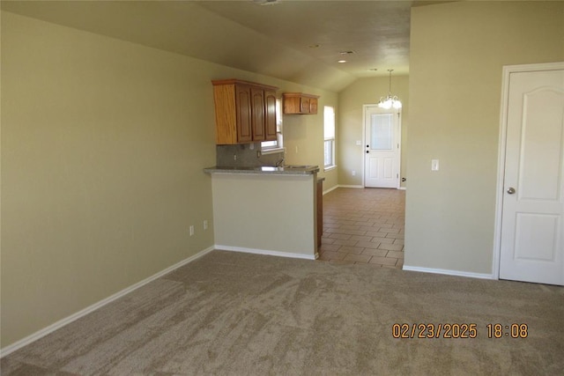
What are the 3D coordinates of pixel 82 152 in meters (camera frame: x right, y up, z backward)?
(-1.61, 0.29, -3.26)

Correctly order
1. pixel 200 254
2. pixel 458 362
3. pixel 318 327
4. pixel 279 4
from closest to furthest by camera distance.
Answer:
pixel 458 362 → pixel 318 327 → pixel 279 4 → pixel 200 254

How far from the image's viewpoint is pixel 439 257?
4.10 m

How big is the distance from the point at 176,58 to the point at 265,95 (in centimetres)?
158

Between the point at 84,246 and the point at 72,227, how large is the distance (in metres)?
0.20

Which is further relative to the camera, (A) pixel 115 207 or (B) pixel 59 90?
(A) pixel 115 207

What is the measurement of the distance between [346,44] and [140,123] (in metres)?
3.05

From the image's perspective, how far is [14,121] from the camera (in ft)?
8.96

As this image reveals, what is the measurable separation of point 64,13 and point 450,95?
333 cm

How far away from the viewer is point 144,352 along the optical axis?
9.09ft

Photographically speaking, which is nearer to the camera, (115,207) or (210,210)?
(115,207)

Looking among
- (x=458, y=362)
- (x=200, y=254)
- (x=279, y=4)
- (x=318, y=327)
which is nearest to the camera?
(x=458, y=362)

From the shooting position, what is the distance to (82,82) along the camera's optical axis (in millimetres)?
3225

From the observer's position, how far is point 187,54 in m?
4.38

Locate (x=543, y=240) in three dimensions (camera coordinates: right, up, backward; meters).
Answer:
(2.43, -0.49, -3.75)

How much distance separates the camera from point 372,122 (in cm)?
962

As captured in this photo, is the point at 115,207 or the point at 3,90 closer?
the point at 3,90

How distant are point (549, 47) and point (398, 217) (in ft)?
11.9

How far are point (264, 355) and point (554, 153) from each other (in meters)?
3.08

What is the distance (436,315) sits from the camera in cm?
322

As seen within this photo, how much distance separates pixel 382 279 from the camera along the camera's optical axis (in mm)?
4004

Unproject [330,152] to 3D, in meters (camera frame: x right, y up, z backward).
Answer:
(1.19, 0.86, -9.80)

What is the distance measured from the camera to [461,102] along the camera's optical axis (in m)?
3.81
